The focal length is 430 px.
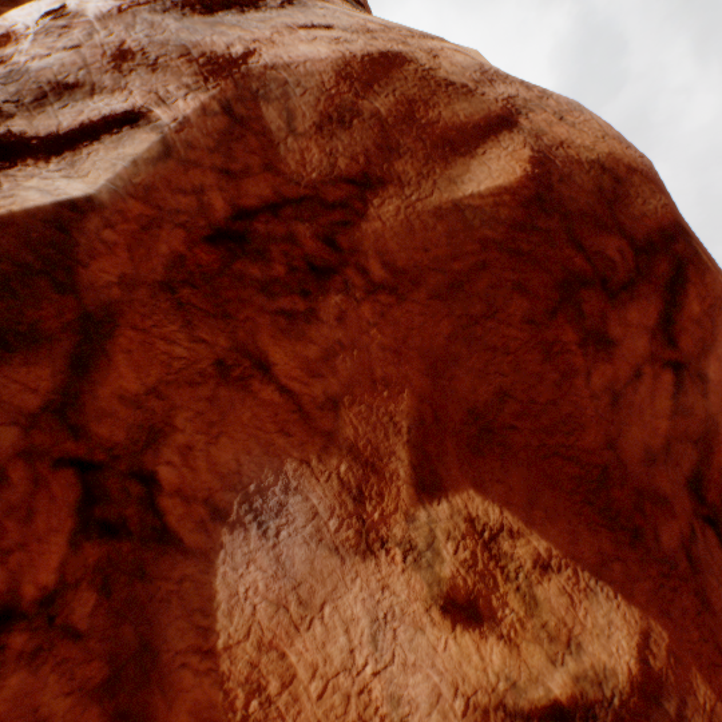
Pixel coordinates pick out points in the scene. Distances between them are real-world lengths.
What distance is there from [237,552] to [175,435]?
0.87m

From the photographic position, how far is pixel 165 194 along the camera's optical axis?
340 centimetres

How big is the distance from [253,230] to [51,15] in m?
3.23

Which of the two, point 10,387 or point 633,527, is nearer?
point 10,387

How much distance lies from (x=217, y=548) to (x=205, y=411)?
904 millimetres

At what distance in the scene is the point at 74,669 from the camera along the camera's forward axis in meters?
2.17

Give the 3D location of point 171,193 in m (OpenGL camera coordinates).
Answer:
(-1.49, 1.31, -3.42)

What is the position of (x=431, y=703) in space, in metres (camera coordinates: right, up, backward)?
(0.42, -2.06, -2.50)

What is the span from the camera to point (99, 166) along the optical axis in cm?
334

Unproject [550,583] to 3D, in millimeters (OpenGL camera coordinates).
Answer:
(1399, -1650, -3101)

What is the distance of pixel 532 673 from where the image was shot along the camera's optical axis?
2.76 metres

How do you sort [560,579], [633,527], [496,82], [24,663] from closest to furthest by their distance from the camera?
[24,663], [560,579], [633,527], [496,82]

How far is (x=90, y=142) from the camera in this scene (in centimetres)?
349

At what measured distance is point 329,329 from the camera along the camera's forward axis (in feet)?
11.3

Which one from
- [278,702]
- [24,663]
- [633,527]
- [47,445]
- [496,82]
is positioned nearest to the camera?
[24,663]

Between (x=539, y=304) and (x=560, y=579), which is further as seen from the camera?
(x=539, y=304)

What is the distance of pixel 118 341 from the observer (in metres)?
2.95

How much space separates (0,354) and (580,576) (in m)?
4.26

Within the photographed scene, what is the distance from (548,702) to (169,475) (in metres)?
2.87

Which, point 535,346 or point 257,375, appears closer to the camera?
point 257,375

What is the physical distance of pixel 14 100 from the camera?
3749 millimetres

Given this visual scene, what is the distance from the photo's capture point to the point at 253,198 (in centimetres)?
368

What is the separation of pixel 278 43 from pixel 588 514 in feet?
17.4
